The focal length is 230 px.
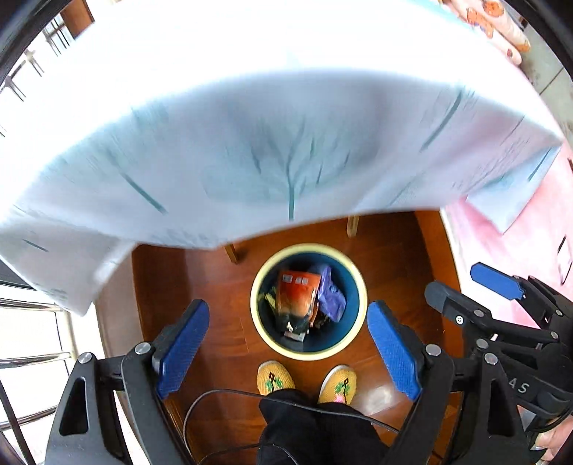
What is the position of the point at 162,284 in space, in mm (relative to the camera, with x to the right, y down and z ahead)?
(-426, 175, 679)

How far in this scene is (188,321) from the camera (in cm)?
8.9

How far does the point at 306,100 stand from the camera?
0.081 metres

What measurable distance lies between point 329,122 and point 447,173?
15.3 cm

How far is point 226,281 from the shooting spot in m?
0.690

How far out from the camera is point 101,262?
0.655ft

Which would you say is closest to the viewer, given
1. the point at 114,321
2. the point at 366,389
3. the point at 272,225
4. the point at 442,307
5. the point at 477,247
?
the point at 442,307

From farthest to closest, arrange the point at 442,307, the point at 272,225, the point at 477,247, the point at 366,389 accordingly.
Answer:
the point at 366,389, the point at 477,247, the point at 272,225, the point at 442,307

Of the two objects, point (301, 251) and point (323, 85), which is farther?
point (301, 251)

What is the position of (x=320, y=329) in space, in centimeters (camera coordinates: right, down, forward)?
(9.0, 25.1, 54.8)

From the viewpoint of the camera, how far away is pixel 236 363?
622 millimetres

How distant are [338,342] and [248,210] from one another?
1.230 feet

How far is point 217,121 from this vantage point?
0.267 ft

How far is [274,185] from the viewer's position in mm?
144

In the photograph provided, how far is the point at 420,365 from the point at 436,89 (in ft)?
0.398

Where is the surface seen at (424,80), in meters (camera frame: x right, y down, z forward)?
(0.063, -0.071, 0.072)

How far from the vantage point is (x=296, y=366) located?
24.42 inches

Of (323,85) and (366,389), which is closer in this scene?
(323,85)

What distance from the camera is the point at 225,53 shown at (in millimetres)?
64

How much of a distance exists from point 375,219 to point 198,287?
2.113ft

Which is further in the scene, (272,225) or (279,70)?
(272,225)

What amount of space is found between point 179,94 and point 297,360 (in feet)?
2.371

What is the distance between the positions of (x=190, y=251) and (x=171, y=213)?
625mm
